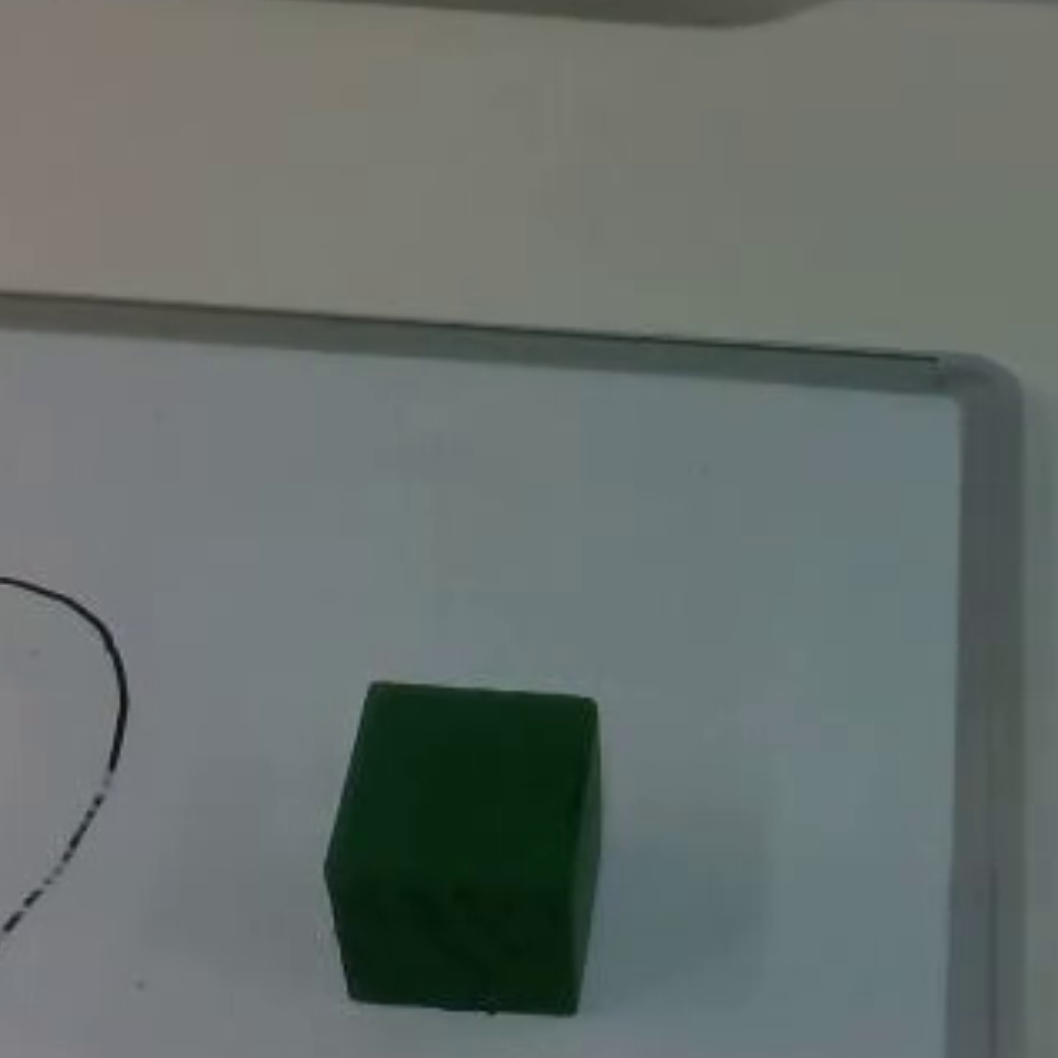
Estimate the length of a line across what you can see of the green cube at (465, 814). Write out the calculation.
Real size ≈ 6.9 cm
Edge pixels: (452, 1010), (474, 687)
Apparent size = √((474 − 452)² + (1010 − 687)²) = 324 px
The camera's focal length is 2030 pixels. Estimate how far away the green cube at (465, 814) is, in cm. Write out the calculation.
Depth = focal length × real size / apparent size = 2030 × 6.9 / 324 = 43.2 cm
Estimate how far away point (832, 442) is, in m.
0.558
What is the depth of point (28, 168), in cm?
63.5
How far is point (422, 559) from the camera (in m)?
0.524
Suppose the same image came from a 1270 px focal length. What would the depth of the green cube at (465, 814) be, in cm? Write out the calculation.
Depth = focal length × real size / apparent size = 1270 × 6.9 / 324 = 27.0 cm
